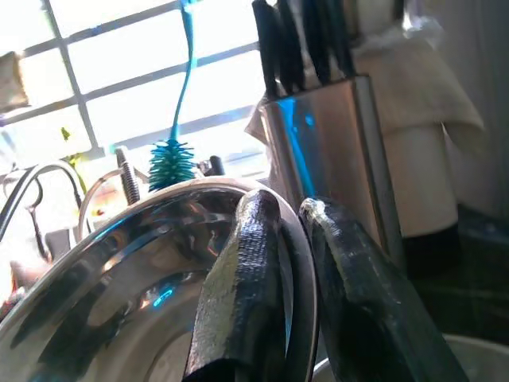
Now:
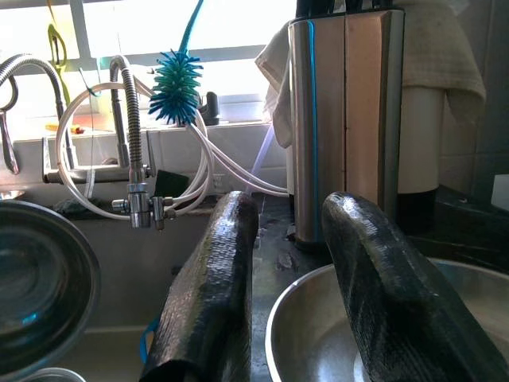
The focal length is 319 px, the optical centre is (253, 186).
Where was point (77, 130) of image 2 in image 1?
[98, 212]
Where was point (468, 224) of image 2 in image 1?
[495, 263]
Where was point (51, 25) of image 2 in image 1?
[62, 127]
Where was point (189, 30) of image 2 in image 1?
[177, 117]
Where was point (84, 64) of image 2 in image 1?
[94, 153]
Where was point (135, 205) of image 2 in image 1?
hidden
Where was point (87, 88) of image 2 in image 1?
[99, 178]
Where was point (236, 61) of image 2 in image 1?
[232, 124]
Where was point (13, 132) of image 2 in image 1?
[43, 225]
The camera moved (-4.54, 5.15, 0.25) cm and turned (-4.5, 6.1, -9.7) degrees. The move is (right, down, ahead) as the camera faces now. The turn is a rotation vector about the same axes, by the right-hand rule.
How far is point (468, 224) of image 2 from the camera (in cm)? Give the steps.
Match in image 1: (495, 263)
Lens distortion: small
Without the rotation = (495, 263) rotated by (4.5, -6.1, 9.7) degrees = (429, 266)
Parallax in y = 266 - 224 = 42 px
Pixels from centre = 266 - 186 = 80 px
Depth = (focal length * move down - pixels from centre * move ahead) / parallax = (319 * 5.15 - 80 * 0.25) / 42 = (1642.85 - 20) / 42 = 1622.85 / 42 = 38.6 cm
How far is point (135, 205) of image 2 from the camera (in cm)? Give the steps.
Match in image 1: hidden, so can't triangulate
Depth by eye ≈ 37.4 cm
